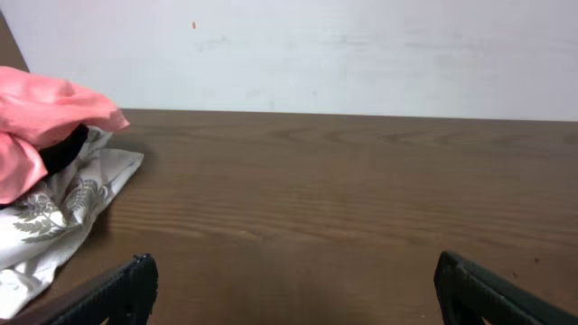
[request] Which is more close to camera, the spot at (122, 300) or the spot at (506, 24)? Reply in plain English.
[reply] The spot at (122, 300) is the nearer one.
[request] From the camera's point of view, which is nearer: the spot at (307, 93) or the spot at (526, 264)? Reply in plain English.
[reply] That's the spot at (526, 264).
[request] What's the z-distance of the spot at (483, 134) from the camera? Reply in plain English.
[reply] Estimated at 54.9 centimetres.
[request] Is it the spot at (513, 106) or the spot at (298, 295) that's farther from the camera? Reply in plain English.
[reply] The spot at (513, 106), by depth.
